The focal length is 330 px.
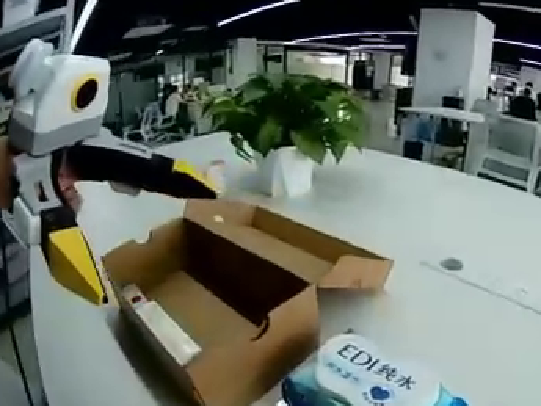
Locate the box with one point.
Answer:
(234, 306)

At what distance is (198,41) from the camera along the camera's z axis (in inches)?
254.41

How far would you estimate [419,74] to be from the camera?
490.9 centimetres

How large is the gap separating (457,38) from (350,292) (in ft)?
18.211

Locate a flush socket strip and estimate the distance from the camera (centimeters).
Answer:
[516, 298], 36.8 centimeters

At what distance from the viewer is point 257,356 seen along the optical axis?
0.279m

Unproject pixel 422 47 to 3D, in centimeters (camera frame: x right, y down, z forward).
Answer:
(229.4, -276.8, 477.5)

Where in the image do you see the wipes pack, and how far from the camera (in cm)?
(375,400), 20.2 cm

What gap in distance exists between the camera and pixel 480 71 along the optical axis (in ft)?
14.464

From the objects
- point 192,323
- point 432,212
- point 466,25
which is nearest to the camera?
point 192,323

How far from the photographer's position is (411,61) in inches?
212.21

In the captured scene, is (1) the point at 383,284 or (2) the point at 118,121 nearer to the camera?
(1) the point at 383,284

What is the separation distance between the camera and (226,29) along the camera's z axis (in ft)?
21.738

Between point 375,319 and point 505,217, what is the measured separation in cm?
50.1

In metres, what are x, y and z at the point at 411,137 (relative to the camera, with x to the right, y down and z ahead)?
(1.828, -0.947, 4.127)

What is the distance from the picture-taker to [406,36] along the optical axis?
5369 mm

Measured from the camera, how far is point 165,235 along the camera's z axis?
0.510m

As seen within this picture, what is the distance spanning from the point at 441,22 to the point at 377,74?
1.757 meters

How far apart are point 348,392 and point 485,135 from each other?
2592mm

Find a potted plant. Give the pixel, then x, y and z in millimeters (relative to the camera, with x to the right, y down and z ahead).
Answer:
(289, 118), at (33, -187, 718)

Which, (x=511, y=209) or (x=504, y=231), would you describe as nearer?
(x=504, y=231)
